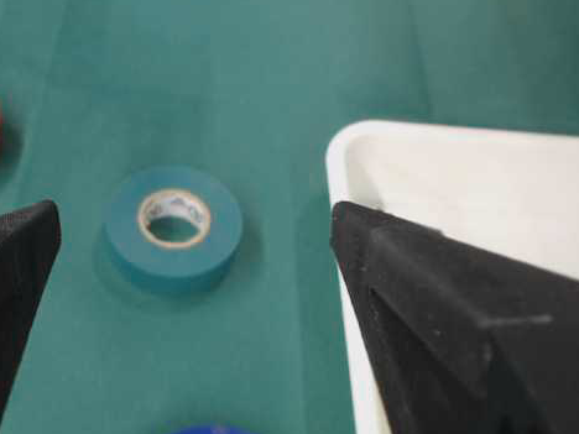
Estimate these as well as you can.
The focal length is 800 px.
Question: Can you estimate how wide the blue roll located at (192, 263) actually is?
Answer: 6.7 cm

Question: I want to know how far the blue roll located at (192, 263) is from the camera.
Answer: 38.4 cm

